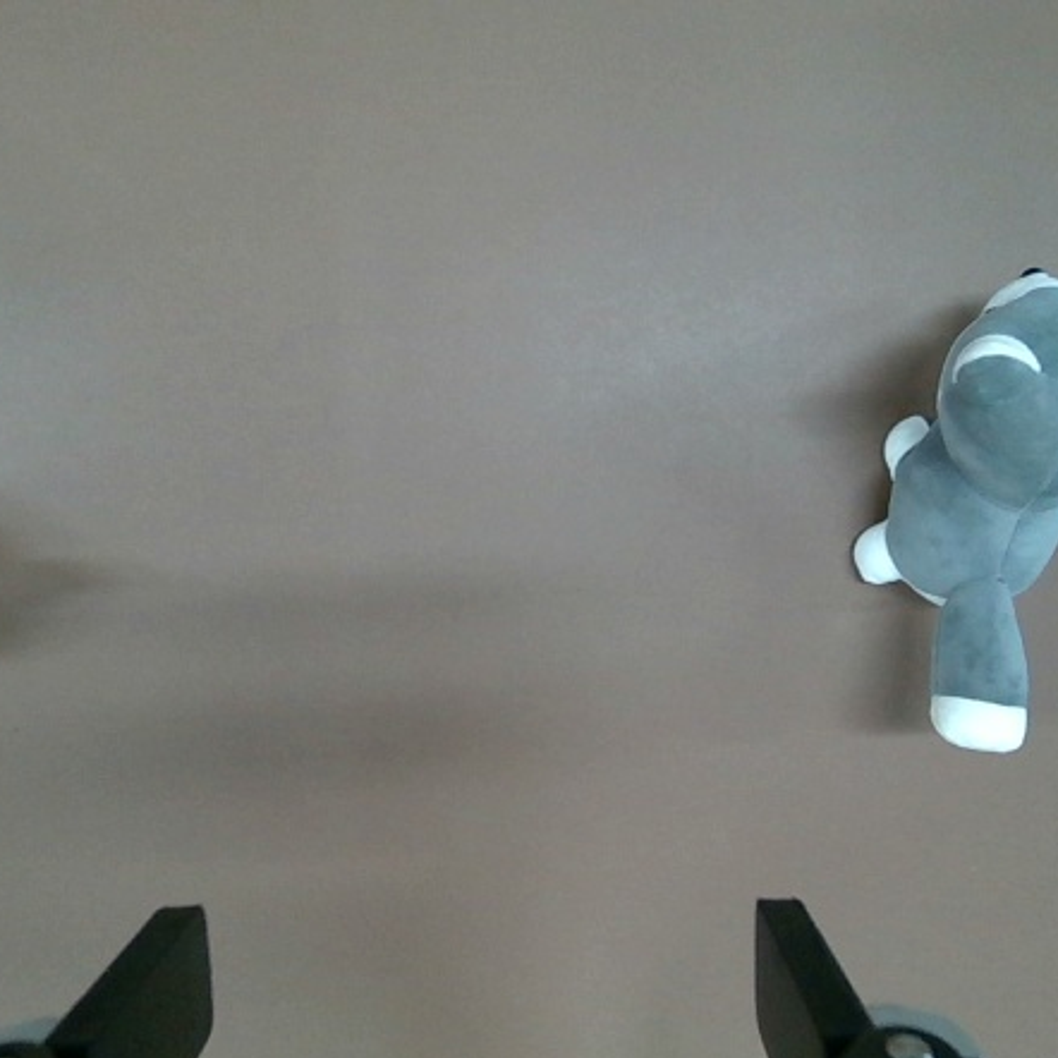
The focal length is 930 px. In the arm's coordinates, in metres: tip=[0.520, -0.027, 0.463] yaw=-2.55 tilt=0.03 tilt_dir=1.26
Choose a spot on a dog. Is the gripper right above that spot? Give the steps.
Dog: at (1018, 453)
Spot straight below the gripper: (535, 574)
Error right in the image ≈ 0.256 m
Error up in the image ≈ 0.080 m
Image right, in the arm's axes = (cos(yaw), sin(yaw)) = (cos(-2.55), sin(-2.55)) = (-0.830, -0.558)
Image up, in the arm's axes = (-sin(yaw), cos(yaw)) = (0.558, -0.830)
Move = error right * image right + error up * image up = 0.256 * (-0.830, -0.558) + 0.080 * (0.558, -0.830) = (-0.168, -0.209) m
Target = tip + move = (0.520, -0.027) + (-0.168, -0.209) = (0.352, -0.236) m
Distance to move = sqrt((-0.168)^2 + (-0.209)^2) = 0.268 m
Lined up (within 0.02 m)? 0.268 >= 0.02, so no
